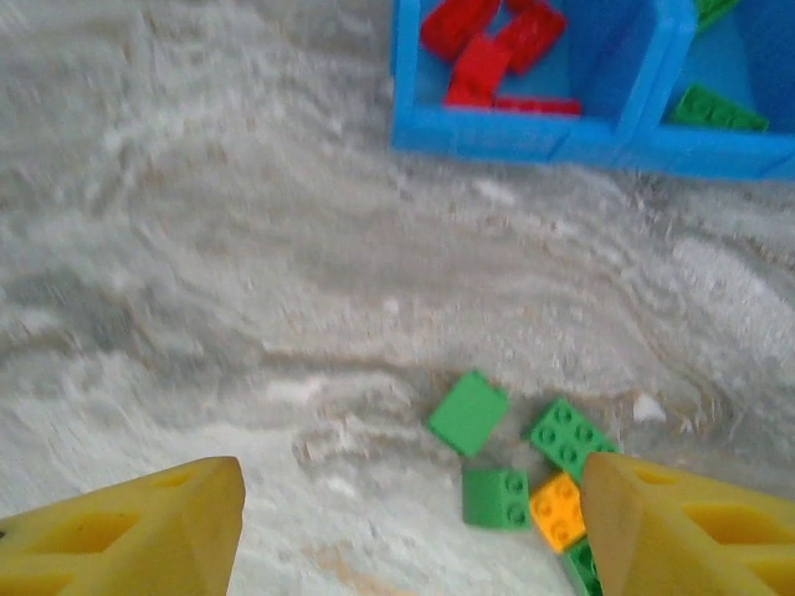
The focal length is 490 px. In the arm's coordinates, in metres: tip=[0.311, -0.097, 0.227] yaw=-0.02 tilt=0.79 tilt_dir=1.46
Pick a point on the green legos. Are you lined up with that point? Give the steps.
Green legos: at (470, 412)
Where the gripper would land, going straight down: (380, 473)
Error right in the image ≈ 0.049 m
Error up in the image ≈ 0.033 m
Image right, in the arm's axes = (cos(yaw), sin(yaw)) = (cos(-0.02), sin(-0.02)) = (1.000, -0.020)
Image up, in the arm's axes = (-sin(yaw), cos(yaw)) = (0.020, 1.000)
Move = error right · image right + error up · image up = 0.049 · (1.000, -0.020) + 0.033 · (0.020, 1.000) = (0.050, 0.032) m
New position = tip + move = (0.311, -0.097) + (0.050, 0.032) = (0.361, -0.065) m
Distance to move = √(0.050² + 0.032²) = 0.059 m
Lined up (within 0.02 m)? 0.059 ≥ 0.02, so no
